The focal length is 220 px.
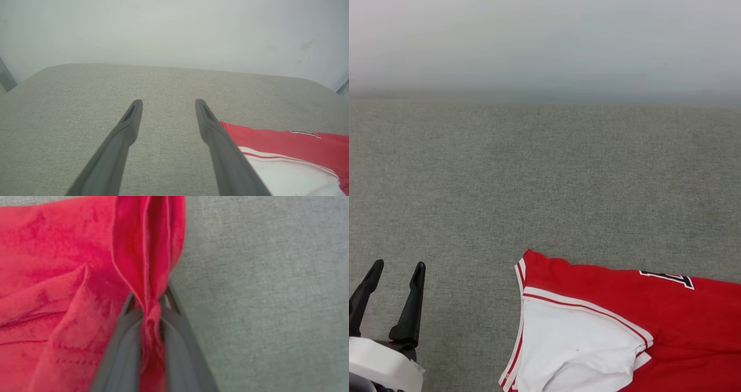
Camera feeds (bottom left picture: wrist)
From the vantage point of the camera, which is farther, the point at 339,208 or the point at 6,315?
the point at 339,208

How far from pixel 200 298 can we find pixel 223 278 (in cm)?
1.8

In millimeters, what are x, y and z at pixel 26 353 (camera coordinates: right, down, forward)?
(-85, 35, 121)

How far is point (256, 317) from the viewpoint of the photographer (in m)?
0.136

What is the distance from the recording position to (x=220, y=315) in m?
0.135

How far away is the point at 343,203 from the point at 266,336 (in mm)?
98

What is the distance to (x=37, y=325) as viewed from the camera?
12.1 cm

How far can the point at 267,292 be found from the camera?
137 millimetres

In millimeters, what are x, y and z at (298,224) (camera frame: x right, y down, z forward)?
(76, -43, 138)

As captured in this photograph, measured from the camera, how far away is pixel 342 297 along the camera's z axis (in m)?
0.140

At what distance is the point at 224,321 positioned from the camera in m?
0.135

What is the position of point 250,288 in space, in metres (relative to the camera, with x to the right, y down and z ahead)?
(0.044, -0.004, 0.136)

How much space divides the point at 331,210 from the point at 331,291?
0.167 feet

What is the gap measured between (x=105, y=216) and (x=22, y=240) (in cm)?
5.2

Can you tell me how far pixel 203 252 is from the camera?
0.133 m

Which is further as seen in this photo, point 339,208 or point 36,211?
point 339,208

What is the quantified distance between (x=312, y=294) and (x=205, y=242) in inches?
2.78

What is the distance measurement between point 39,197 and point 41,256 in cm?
4.0

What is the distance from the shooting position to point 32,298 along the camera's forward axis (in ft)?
0.370

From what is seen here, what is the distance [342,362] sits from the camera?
141 mm
